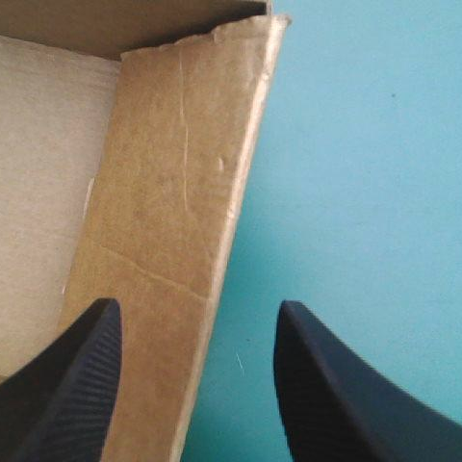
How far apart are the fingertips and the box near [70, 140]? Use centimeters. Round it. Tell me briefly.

Looks like 16 centimeters.

